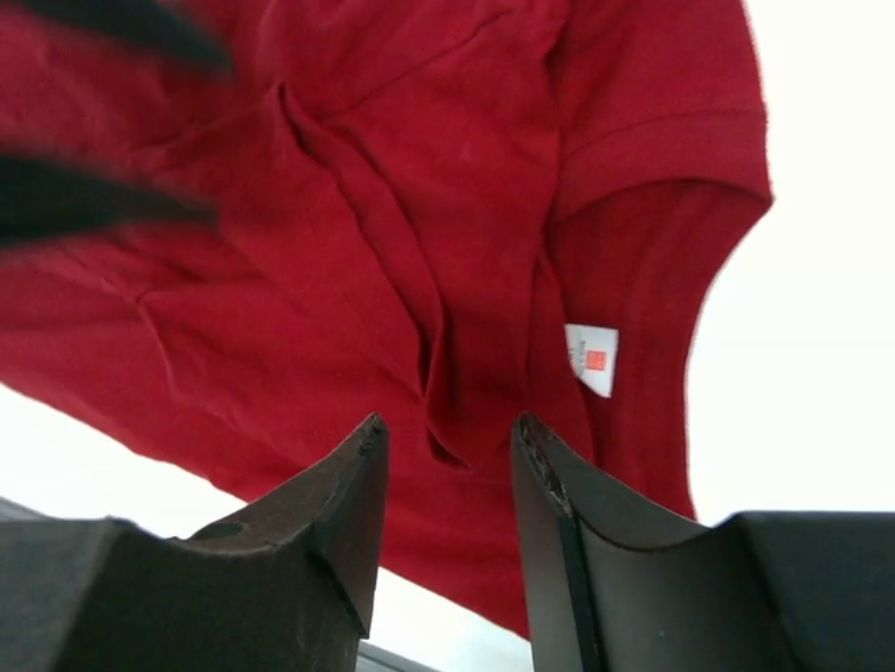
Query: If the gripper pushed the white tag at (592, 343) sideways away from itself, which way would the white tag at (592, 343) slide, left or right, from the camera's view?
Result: right
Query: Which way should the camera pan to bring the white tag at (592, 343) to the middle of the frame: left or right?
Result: right
